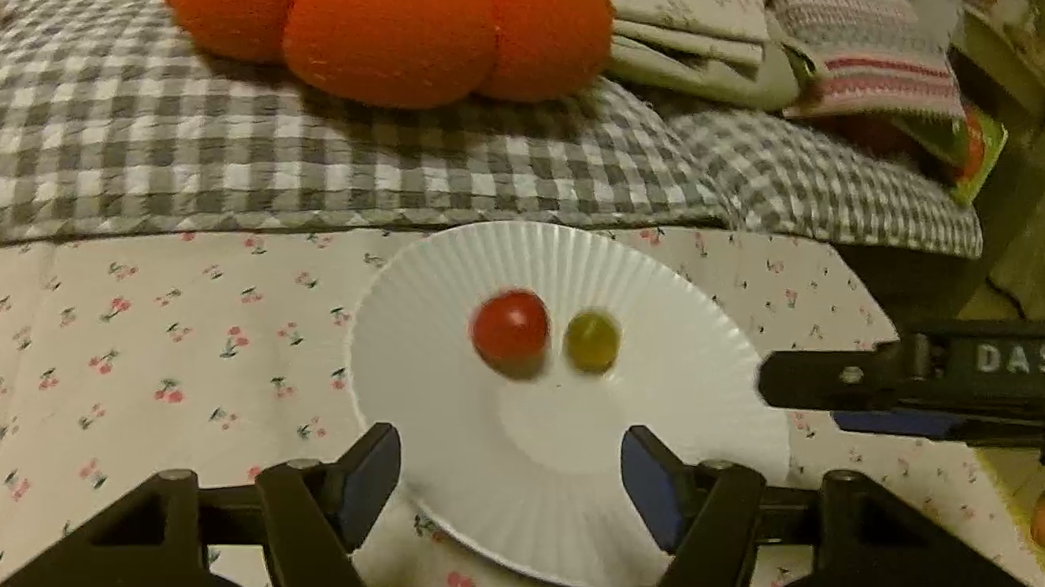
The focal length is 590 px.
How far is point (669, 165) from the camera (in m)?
0.453
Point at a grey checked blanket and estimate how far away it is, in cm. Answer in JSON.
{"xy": [83, 119], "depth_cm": 27.4}
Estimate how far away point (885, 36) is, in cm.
57.7
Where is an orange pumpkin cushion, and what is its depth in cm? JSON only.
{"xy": [385, 16], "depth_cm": 29.9}
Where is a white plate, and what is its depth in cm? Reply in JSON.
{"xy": [512, 463], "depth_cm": 25.4}
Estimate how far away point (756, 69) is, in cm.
55.5
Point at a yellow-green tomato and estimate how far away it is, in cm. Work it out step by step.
Position in the image: (591, 342)
Edges: (592, 310), (592, 372)
Size in the image = 372 - 310 = 62 px
Real size ≈ 3.2 cm
Distance = focal length · real size / size in the image = 590 · 3.2 / 62 = 30.5 cm
